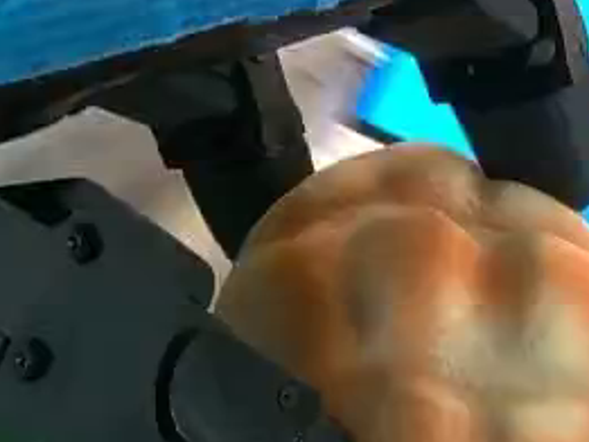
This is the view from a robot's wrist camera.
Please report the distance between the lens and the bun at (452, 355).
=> 12.9 centimeters.
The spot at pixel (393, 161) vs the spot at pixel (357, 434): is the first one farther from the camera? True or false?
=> True.
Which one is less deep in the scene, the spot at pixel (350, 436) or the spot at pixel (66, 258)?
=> The spot at pixel (66, 258).
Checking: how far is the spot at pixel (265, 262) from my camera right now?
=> 14.3 centimeters.
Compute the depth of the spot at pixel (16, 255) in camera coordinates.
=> 8.1 centimeters.
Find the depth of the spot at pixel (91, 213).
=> 8.8 centimeters.
